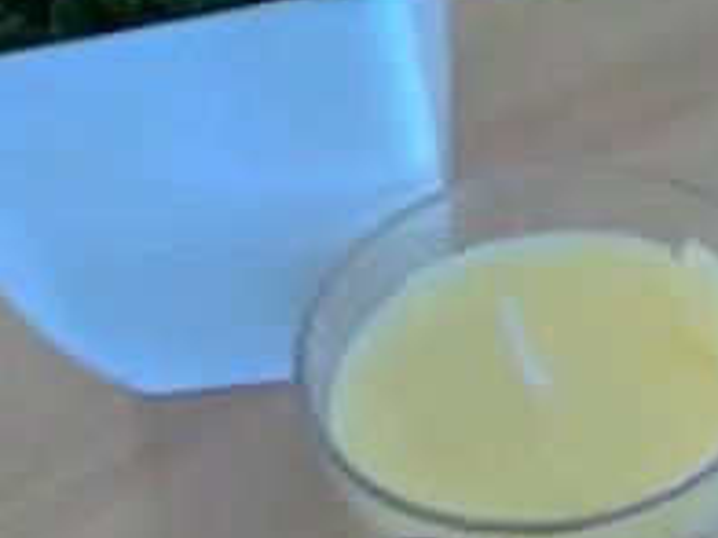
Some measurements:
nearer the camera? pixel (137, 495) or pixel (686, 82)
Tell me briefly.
Going with pixel (137, 495).

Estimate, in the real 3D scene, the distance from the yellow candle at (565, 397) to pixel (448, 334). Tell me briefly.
1.6cm

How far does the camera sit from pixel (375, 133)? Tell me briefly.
Roughly 14.2cm.

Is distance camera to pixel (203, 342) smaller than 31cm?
yes

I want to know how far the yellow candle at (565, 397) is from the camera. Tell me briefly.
Estimated at 12.9cm.

